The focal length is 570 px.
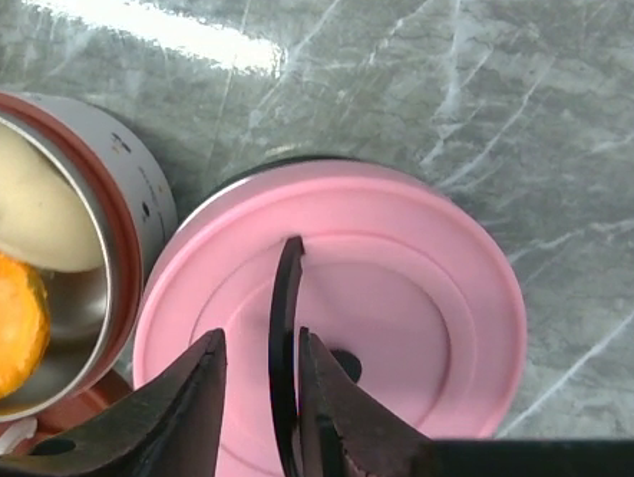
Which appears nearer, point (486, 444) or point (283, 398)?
point (486, 444)

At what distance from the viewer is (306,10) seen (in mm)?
230

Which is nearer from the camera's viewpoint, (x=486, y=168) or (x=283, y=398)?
(x=283, y=398)

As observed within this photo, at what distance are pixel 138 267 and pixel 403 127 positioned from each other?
0.123 m

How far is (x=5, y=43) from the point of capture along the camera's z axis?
9.23 inches

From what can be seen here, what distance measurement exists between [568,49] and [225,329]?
0.571ft

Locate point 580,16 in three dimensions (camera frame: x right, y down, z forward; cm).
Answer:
(10.1, -8.5, 22.9)

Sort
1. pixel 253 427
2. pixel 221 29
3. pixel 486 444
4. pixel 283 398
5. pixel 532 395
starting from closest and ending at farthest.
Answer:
pixel 486 444 < pixel 283 398 < pixel 253 427 < pixel 221 29 < pixel 532 395

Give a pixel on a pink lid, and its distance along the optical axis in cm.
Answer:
(412,292), 16.8 cm

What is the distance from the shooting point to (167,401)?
0.299 feet

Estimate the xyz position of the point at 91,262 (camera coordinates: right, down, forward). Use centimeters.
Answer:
(-7.4, 0.8, 18.0)

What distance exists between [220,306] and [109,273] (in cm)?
3.8

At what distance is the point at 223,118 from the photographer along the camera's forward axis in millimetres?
240

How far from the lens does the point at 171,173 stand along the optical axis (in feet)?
0.805

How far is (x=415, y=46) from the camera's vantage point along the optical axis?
0.763 feet

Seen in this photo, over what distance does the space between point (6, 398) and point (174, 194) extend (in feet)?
0.348

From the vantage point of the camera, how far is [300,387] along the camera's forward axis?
0.140 metres

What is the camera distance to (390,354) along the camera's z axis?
0.574 ft
